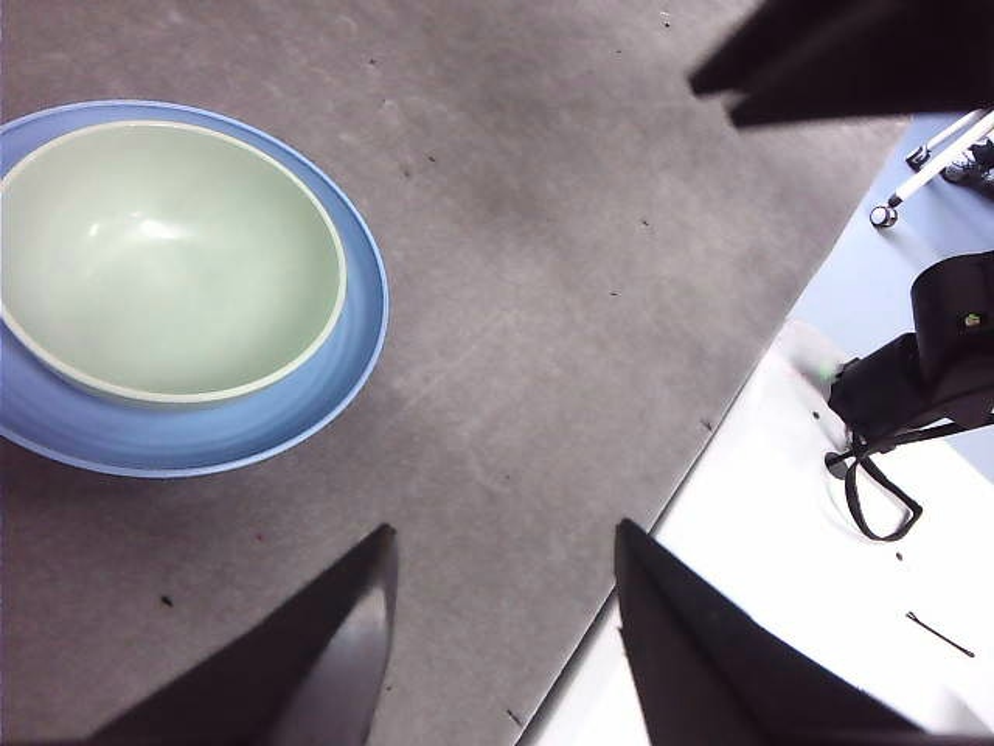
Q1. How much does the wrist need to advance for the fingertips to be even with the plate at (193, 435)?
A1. About 14.7 cm.

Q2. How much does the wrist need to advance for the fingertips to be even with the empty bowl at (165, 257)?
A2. About 22.7 cm.

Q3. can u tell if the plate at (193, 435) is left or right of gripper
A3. Left.

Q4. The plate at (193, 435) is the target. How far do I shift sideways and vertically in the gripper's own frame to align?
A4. Left: 12.5 cm; down: 4.9 cm.

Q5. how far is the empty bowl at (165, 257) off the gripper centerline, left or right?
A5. Left: 16.3 cm.

